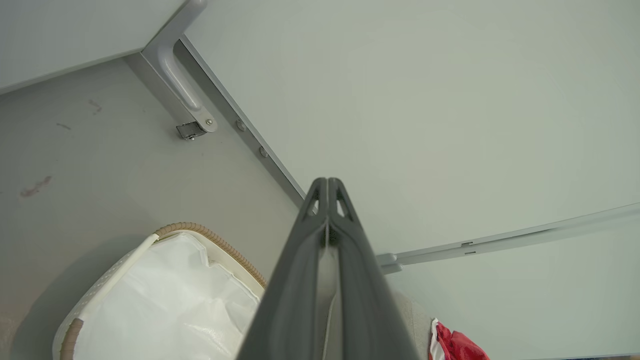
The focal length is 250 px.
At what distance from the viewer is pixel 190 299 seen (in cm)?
41.7

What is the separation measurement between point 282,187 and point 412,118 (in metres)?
0.47

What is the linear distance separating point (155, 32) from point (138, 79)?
0.14 metres

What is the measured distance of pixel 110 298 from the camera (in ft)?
1.03

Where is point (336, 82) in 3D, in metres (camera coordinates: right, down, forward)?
(0.034, -0.208, 0.571)

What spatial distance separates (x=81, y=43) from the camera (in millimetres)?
315

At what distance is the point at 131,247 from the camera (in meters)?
0.42

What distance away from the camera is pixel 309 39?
525 mm

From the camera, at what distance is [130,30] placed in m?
0.37

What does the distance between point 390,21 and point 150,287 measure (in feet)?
2.10

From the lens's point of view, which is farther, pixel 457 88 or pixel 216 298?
pixel 457 88

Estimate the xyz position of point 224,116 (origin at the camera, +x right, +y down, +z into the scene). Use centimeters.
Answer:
(-28.8, -16.3, 71.7)

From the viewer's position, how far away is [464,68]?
1.629ft

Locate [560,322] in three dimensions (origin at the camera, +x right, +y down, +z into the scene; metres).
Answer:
(1.014, 0.647, 0.968)

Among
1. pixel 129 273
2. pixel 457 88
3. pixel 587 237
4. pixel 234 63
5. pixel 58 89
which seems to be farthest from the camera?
pixel 587 237

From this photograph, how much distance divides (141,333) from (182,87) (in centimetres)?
45.2

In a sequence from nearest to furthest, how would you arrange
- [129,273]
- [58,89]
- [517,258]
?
1. [129,273]
2. [58,89]
3. [517,258]

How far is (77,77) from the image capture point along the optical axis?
0.42 m

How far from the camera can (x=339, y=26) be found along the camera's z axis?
50.0 cm

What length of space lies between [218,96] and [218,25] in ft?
0.73

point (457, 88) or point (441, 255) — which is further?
point (441, 255)

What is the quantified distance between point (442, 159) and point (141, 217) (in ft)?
2.28

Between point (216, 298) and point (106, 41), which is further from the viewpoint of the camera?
point (216, 298)
